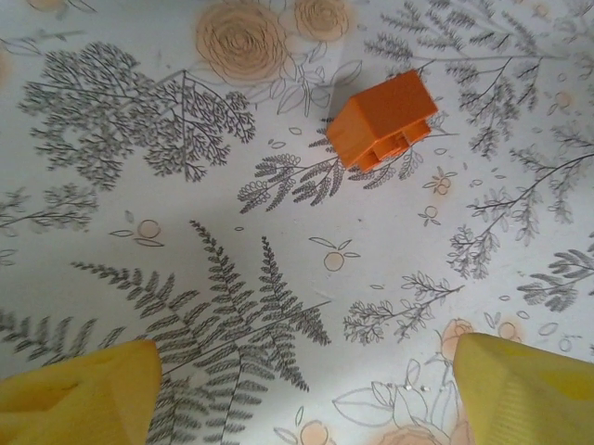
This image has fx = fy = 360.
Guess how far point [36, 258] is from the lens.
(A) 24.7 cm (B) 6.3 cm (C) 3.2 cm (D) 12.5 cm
(D) 12.5 cm
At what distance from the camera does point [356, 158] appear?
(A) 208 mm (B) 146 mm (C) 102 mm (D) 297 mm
(B) 146 mm
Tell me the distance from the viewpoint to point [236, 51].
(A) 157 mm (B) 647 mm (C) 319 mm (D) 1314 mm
(A) 157 mm
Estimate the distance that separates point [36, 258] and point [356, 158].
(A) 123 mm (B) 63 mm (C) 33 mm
(A) 123 mm
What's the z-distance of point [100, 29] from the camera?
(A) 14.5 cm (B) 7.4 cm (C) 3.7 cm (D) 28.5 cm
(A) 14.5 cm
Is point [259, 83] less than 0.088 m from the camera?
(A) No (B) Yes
(A) No
